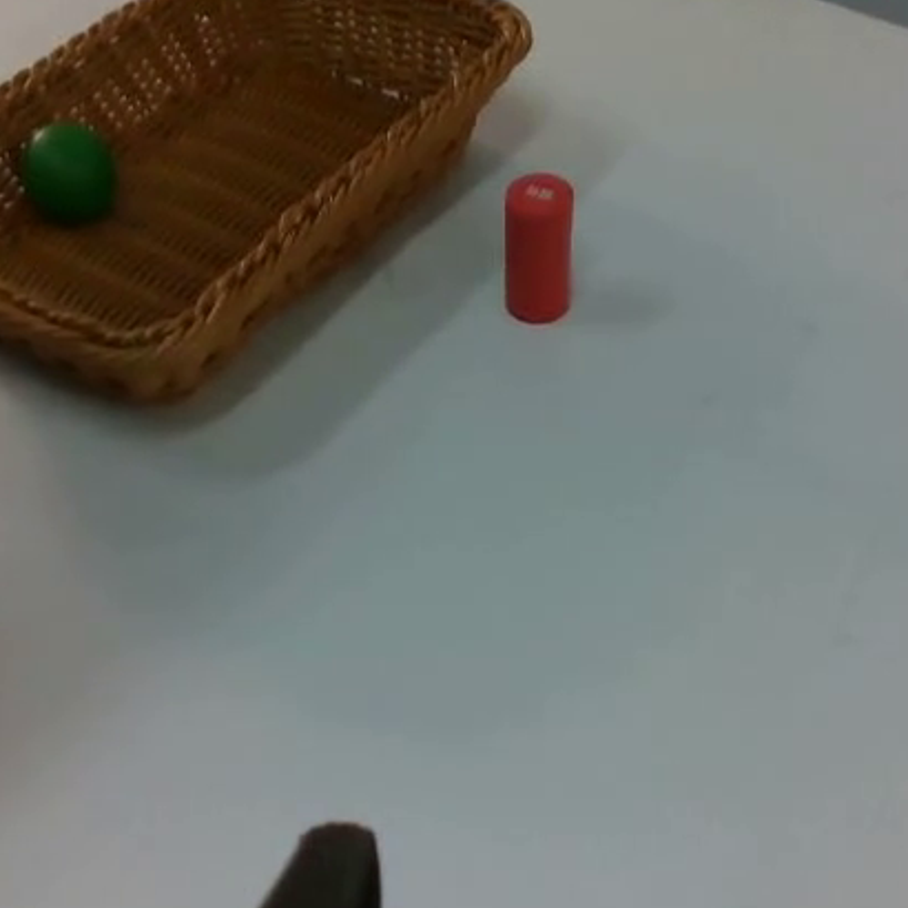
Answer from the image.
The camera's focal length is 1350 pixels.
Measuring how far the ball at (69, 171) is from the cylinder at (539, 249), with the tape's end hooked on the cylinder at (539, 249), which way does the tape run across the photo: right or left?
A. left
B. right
A. left
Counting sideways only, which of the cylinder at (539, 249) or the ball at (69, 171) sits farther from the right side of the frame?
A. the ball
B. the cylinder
A. the ball
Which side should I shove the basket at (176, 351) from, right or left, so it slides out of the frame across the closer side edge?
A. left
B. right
B. right
